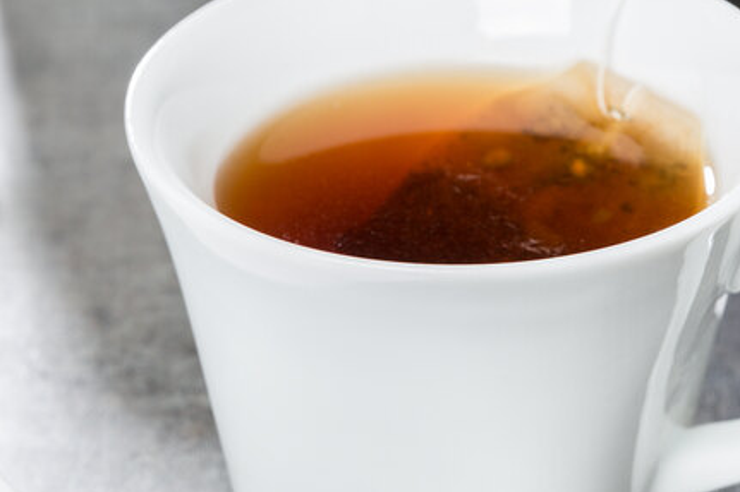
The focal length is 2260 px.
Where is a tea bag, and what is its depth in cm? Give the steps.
Location: (545, 175)
Edge pixels: (342, 237), (699, 131)
Size in pixels = √((699 − 342)² + (237 − 131)²) = 372 px
True size ≈ 5.0 cm
Depth = focal length × true size ÷ size in pixels = 2260 × 5.0 ÷ 372 = 30.4 cm
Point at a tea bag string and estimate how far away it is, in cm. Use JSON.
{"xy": [610, 50], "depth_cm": 31.9}
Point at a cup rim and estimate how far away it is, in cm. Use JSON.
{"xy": [402, 268], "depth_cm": 25.8}
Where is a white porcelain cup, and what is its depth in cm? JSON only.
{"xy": [503, 352], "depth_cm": 26.8}
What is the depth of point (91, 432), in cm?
33.6
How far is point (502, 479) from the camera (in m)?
0.28
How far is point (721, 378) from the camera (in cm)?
34.9
